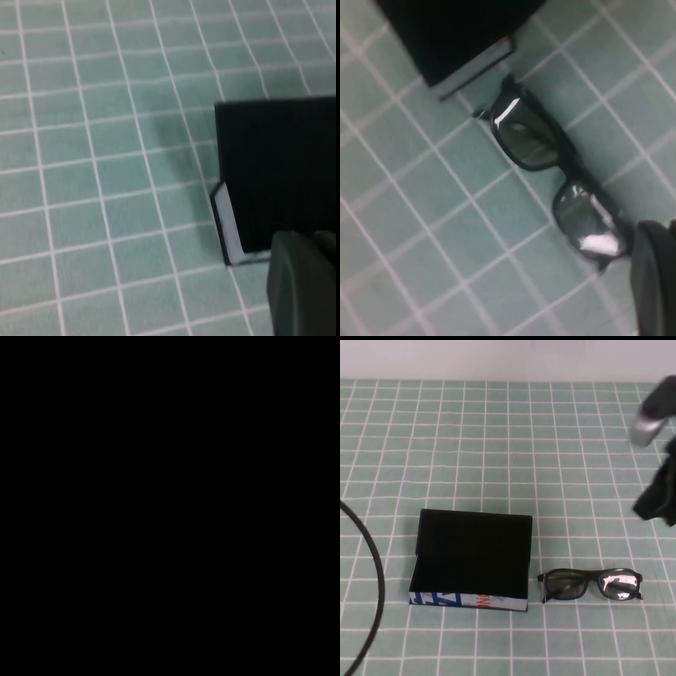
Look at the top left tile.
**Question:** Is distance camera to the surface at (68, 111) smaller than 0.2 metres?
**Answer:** no

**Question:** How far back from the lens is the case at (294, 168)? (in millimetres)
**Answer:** ~366 millimetres

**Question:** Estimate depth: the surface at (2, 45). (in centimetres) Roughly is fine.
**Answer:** ~43 centimetres

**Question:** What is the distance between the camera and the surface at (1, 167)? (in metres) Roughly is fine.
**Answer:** ~0.37 metres

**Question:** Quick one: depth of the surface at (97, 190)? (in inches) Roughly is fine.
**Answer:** ~15 inches

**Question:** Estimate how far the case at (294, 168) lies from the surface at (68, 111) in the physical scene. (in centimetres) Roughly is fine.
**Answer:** ~22 centimetres

